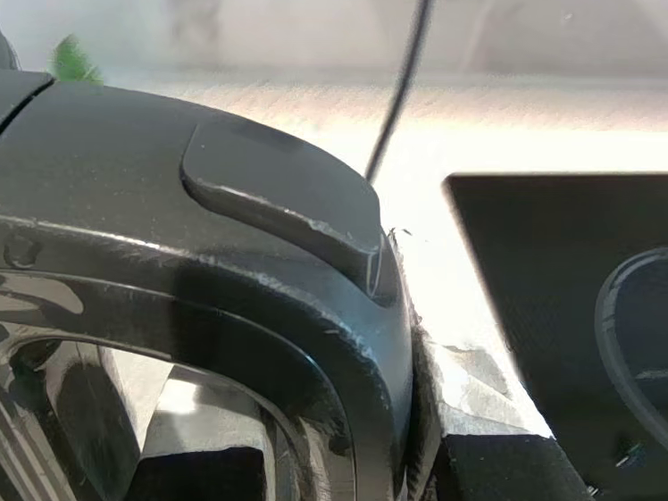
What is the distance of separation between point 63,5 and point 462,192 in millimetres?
330

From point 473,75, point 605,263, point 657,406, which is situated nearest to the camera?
point 657,406

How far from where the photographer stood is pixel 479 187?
1.583 ft

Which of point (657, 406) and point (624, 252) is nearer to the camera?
point (657, 406)

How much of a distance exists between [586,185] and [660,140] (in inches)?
4.75

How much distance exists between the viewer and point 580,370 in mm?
385

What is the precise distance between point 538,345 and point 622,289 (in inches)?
3.59

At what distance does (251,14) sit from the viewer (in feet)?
1.446

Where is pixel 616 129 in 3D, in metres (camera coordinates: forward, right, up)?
(0.564, 0.258, 0.111)

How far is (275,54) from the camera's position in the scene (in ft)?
1.545

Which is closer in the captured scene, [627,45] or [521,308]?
[521,308]

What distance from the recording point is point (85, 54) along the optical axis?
17.17 inches

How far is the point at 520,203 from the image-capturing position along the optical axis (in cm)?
47.9

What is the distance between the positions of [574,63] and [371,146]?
196 mm

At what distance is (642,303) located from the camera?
1.415 feet

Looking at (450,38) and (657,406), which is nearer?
(657,406)

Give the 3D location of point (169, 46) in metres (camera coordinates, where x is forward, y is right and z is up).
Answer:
(0.447, -0.129, 0.158)

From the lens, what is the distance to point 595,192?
50.1 cm

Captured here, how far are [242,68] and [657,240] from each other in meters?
0.355

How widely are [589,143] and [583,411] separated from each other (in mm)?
277

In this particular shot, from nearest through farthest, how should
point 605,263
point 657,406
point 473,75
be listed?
point 657,406, point 605,263, point 473,75

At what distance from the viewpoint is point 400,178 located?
18.93 inches

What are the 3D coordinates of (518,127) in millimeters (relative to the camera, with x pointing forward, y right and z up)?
(541, 163, 109)
